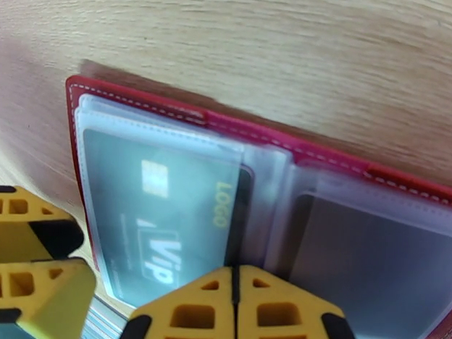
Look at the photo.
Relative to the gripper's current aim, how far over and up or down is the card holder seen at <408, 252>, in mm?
right: 42, up: 28

